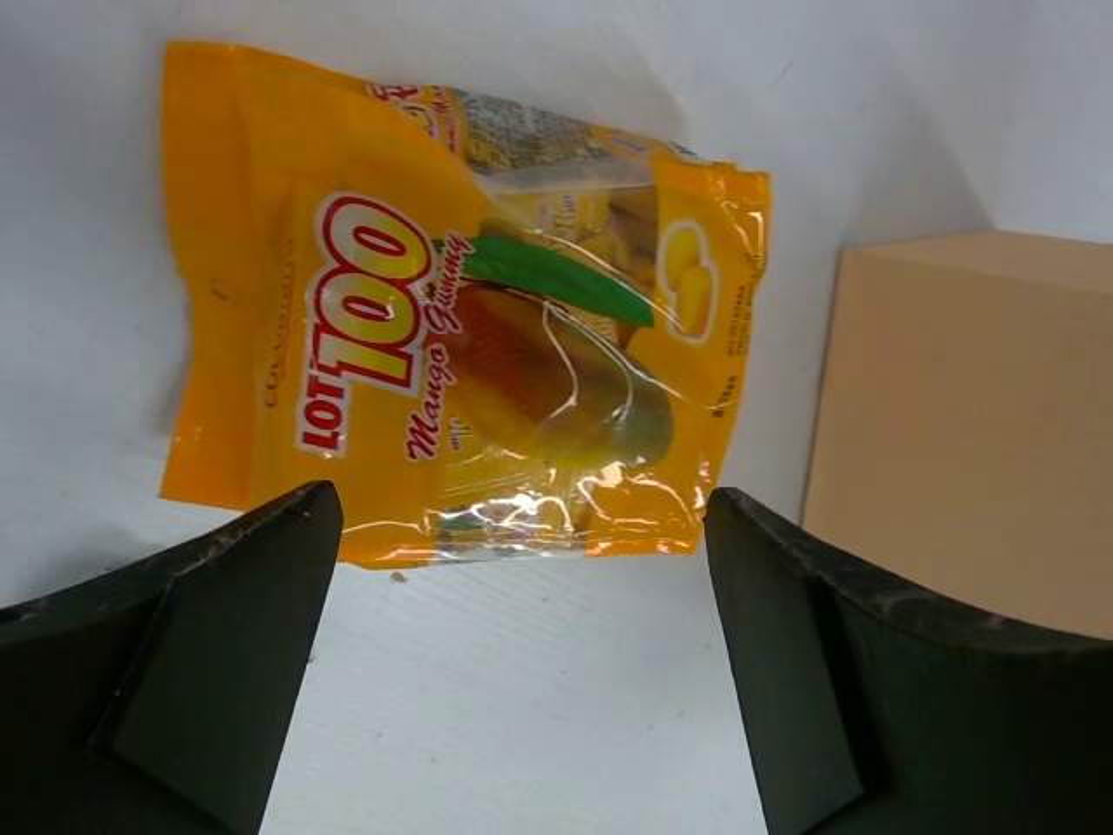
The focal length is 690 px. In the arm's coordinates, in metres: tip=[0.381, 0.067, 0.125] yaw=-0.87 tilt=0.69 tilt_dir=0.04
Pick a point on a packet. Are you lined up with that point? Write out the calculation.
Packet: at (473, 303)
Spot straight below the gripper: (450, 433)
Gap right in the picture ≈ 0.008 m
Gap up in the picture ≈ 0.035 m
Picture right, in the arm's axes = (cos(yaw), sin(yaw)) = (cos(-0.87), sin(-0.87)) = (0.645, -0.764)
Picture up, in the arm's axes = (-sin(yaw), cos(yaw)) = (0.764, 0.645)
Move = gap right × picture right + gap up × picture up = 0.008 × (0.645, -0.764) + 0.035 × (0.764, 0.645) = (0.032, 0.016) m
New position = tip + move = (0.381, 0.067) + (0.032, 0.016) = (0.413, 0.083) m
Distance to move = √(0.032² + 0.016²) = 0.036 m
Lined up (within 0.02 m)? 0.036 ≥ 0.02, so no
